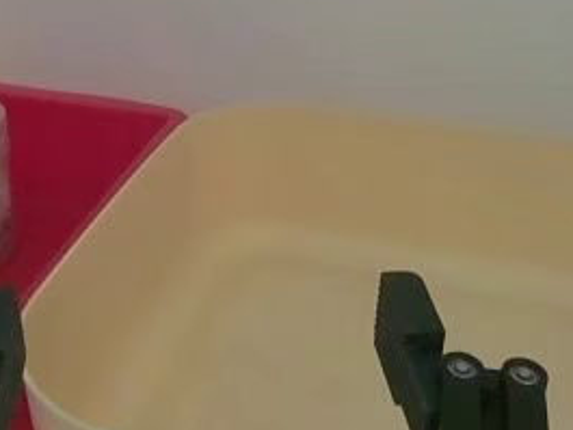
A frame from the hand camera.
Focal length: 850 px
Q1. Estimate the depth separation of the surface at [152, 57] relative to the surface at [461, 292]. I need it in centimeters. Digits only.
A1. 7.0

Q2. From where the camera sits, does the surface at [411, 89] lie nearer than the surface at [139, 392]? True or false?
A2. False

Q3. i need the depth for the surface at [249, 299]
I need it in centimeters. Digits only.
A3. 42.2

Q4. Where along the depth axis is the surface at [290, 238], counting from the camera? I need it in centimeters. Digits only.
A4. 45.9

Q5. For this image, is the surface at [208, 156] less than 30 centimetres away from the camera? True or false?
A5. False

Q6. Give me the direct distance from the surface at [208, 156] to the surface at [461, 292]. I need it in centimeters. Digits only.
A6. 13.9

